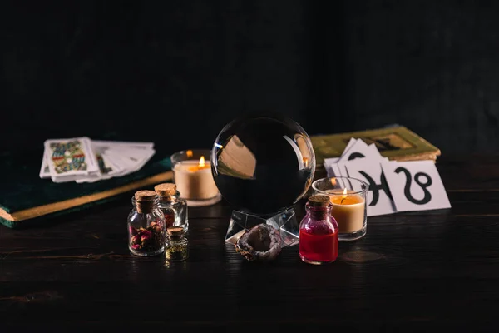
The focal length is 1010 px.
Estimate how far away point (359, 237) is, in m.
1.069
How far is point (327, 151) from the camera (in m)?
1.233
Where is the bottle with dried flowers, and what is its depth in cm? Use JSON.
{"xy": [145, 226], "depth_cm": 103.3}
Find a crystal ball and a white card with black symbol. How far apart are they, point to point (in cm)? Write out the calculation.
Crystal ball: pixel (263, 164), depth ≈ 102.4 cm
White card with black symbol: pixel (416, 186), depth ≈ 117.9 cm
Difference across the image ≈ 18.2 cm
Depth difference = 117.9 - 102.4 = 15.5 cm
Straight-line distance = √(difference across the image² + depth difference²) = √(18.2² + 15.5²) = 23.9 cm
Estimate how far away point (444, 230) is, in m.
1.091
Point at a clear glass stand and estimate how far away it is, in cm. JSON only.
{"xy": [274, 221], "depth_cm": 106.2}
